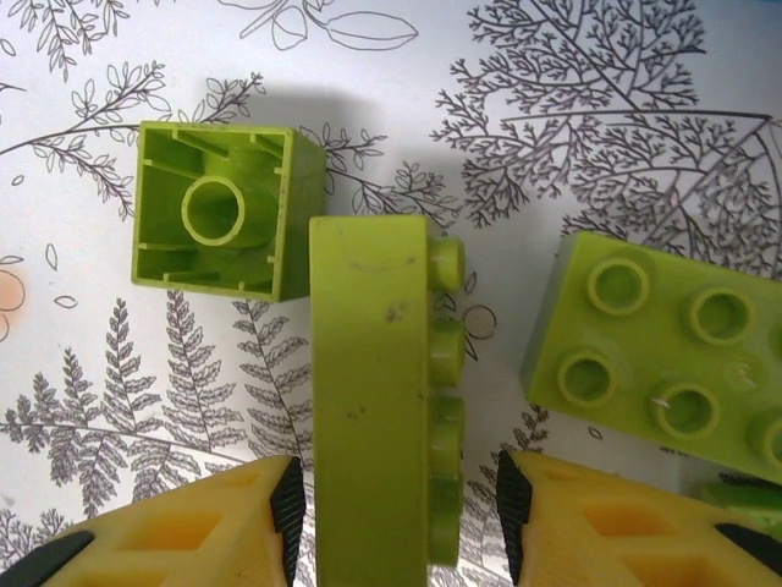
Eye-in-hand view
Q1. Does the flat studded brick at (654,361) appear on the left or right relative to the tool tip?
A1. From what I can see, right.

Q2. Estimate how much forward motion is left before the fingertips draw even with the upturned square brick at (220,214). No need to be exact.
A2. 1 inch in the pointing direction.

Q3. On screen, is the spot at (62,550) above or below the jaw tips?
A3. The spot at (62,550) appears below the jaw tips in the picture.

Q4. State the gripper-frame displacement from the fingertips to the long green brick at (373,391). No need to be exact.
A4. Move the gripper 0 inches left, 1 inch up and 0 inches back.

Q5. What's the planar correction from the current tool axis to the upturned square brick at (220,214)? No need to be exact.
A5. Jog 1 inch left and 2 inches up.

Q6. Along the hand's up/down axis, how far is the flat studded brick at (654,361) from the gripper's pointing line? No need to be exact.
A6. Looks like 1 inch up.

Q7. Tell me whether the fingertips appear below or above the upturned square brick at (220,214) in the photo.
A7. In the photo, the fingertips are below the upturned square brick at (220,214).

